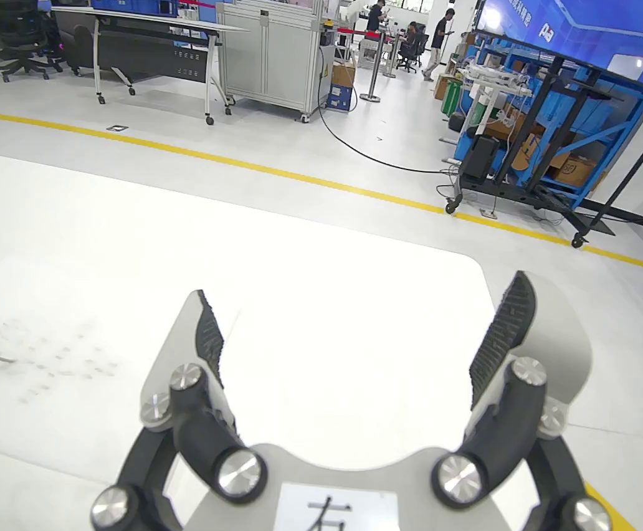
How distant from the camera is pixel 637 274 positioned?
183.8 cm

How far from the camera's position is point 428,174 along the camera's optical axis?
8.223ft

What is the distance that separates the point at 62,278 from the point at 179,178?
1.868m

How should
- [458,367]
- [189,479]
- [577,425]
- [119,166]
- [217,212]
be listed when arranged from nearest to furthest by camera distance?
[189,479], [458,367], [217,212], [577,425], [119,166]

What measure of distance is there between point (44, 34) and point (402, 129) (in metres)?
4.175

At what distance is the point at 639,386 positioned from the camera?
1166mm

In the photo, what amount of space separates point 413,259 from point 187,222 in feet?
1.210

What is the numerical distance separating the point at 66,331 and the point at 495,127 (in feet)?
9.816

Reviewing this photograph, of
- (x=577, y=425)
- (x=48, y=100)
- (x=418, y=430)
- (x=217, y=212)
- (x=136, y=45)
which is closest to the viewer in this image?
(x=418, y=430)

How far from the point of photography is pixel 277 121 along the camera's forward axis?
306.7 cm

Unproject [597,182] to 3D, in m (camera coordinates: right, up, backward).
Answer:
(2.458, 0.746, -2.417)

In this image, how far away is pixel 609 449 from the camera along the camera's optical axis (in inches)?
37.32

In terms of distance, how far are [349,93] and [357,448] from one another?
3.902 meters

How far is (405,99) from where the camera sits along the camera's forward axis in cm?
434.6

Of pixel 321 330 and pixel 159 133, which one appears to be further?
pixel 159 133

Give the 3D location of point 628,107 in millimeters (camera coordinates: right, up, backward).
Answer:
(2394, 1244, -2044)

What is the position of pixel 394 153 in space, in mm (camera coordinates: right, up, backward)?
(703, 1061, -2779)

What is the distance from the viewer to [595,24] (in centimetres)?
140.4

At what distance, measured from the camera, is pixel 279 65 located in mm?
2728

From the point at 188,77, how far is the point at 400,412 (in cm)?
313.2

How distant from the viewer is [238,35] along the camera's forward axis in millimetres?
2642

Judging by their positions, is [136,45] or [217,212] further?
[136,45]

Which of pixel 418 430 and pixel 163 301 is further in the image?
pixel 163 301
